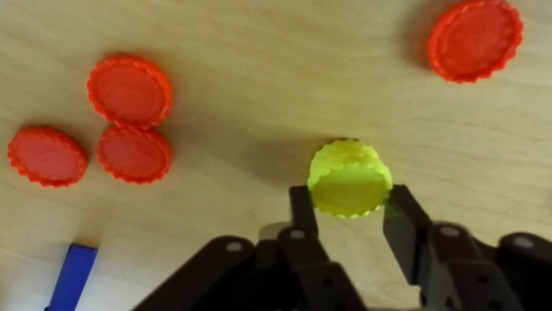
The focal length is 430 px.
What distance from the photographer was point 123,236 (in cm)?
23.3

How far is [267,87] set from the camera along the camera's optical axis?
0.567 ft

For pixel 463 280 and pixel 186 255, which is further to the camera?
pixel 186 255

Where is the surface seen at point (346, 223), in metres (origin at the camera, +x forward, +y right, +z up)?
(0.227, 0.037, -0.036)

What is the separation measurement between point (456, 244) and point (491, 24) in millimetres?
80

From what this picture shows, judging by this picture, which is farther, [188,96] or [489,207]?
[489,207]

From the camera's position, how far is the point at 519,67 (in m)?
0.17

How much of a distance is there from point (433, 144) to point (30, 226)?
0.21 meters

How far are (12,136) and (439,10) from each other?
0.18 metres

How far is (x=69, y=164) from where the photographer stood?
0.19 meters

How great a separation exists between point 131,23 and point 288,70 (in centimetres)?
6.0

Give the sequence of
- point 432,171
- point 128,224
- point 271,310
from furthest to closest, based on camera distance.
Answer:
point 128,224, point 432,171, point 271,310

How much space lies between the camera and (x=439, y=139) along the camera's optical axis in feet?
0.62

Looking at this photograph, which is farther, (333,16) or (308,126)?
(308,126)

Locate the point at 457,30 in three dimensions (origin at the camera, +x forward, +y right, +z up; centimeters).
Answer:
(15.2, 6.4, 4.4)

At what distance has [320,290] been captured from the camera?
9.3cm

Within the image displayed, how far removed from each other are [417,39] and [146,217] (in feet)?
0.51

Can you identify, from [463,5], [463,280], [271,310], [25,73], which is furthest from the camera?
[25,73]

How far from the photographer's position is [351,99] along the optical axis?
0.578ft

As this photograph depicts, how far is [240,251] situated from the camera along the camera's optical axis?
0.12 metres

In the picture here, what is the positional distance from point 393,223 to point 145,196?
121 mm

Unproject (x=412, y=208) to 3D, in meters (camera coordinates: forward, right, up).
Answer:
(0.146, 0.046, -0.018)

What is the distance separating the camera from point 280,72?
0.551 ft
